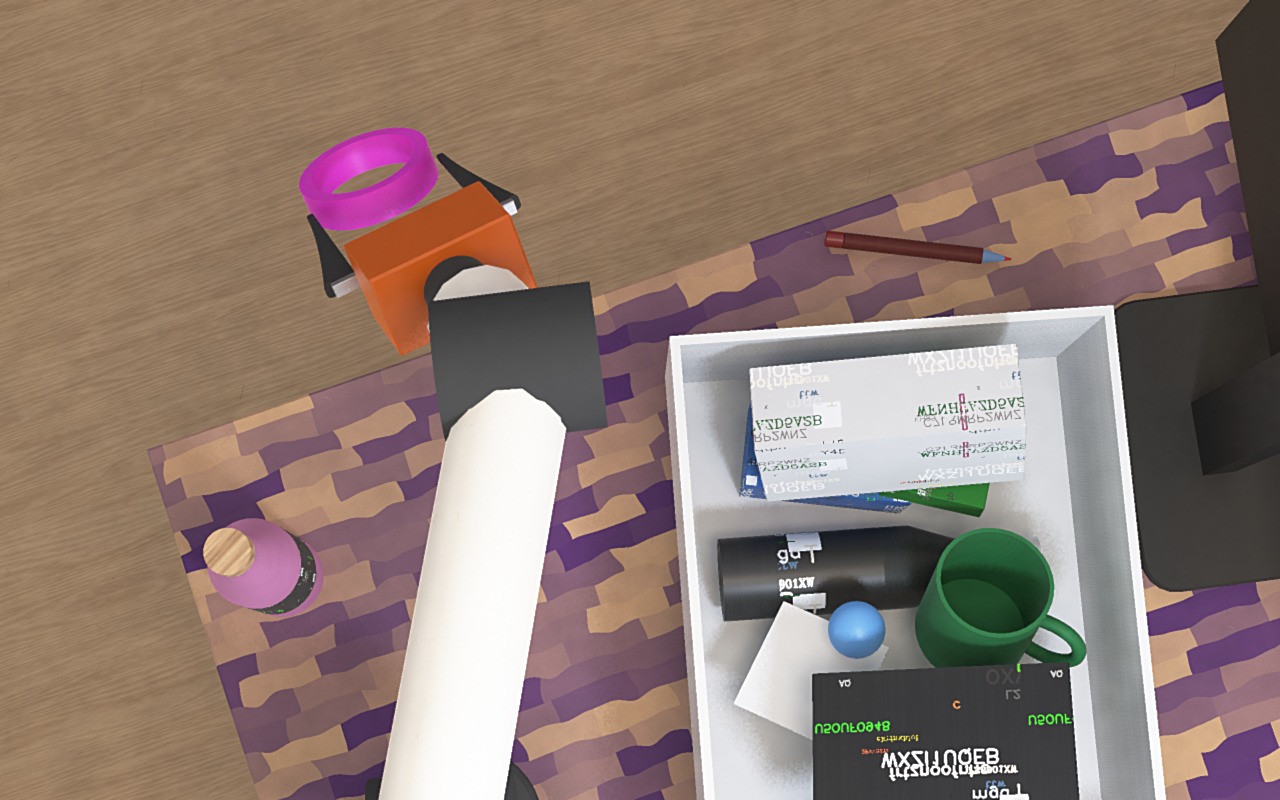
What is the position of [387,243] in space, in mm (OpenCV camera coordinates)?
(-158, -98, 1370)

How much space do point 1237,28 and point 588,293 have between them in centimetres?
53.8

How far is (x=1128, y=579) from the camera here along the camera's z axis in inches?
57.49

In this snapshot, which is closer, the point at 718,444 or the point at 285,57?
the point at 718,444

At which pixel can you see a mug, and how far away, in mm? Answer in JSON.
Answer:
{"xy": [992, 601], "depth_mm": 1557}

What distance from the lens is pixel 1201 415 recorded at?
1604 millimetres

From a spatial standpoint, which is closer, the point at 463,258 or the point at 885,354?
the point at 463,258

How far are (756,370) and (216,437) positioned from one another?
0.43 meters

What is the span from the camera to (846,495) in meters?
1.55

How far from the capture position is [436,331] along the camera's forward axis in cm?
123.0

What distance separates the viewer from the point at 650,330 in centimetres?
164.3

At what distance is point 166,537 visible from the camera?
249.5 centimetres

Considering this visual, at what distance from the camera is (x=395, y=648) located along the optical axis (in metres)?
1.61

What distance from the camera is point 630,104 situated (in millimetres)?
2575

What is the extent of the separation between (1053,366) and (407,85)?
1.16 meters

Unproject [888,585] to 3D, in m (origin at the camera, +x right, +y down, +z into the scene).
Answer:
(0.177, 0.132, 1.557)

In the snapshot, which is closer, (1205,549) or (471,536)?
(471,536)

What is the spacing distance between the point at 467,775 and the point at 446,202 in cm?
40.1
